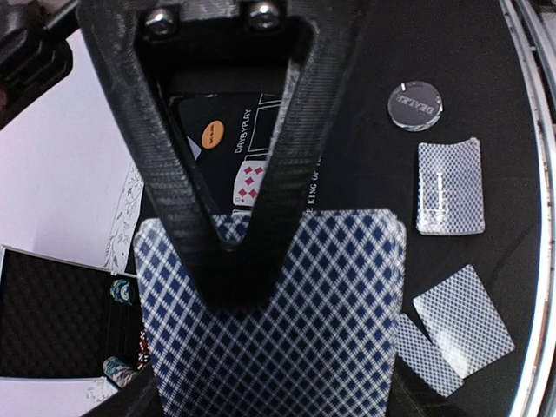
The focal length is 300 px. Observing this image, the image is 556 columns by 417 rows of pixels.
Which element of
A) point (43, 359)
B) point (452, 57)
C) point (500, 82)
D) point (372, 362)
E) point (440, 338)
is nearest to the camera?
point (372, 362)

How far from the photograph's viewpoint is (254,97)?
42.9cm

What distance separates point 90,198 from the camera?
1.785 ft

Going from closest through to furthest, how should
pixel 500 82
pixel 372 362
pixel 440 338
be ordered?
pixel 372 362
pixel 440 338
pixel 500 82

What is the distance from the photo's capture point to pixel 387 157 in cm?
28.5

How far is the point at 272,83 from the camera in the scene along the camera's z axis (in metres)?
0.073

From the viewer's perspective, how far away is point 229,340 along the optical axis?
63mm

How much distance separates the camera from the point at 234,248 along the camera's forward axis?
0.061m

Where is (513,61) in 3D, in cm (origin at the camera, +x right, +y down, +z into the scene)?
(25.8, -15.6, 22.3)

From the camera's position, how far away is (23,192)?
0.421m

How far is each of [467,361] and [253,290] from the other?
23.3 cm

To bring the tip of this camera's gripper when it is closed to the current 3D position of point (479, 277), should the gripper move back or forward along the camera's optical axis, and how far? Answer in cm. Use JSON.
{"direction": "forward", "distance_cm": 10.9}

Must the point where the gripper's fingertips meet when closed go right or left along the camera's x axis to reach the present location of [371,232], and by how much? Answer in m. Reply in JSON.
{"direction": "right", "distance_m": 0.020}

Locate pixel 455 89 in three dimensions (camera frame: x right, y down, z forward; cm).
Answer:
(19.1, -12.3, 25.8)

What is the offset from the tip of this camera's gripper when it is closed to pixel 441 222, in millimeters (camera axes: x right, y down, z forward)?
(143, -36, 135)

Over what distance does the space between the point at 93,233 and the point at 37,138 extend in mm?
233

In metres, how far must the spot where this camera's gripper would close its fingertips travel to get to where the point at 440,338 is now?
0.186

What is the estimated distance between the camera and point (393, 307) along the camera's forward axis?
0.060 m

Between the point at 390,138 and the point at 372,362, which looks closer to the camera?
the point at 372,362

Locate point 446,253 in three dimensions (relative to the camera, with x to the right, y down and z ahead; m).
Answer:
(0.149, 0.042, 0.227)

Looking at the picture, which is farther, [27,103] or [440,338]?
[440,338]

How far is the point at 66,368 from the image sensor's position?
35.5 cm

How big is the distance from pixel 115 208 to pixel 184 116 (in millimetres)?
263

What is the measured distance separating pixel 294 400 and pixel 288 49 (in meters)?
0.084

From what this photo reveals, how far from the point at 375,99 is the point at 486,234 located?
0.190 metres

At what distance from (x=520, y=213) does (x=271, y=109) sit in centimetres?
33.1
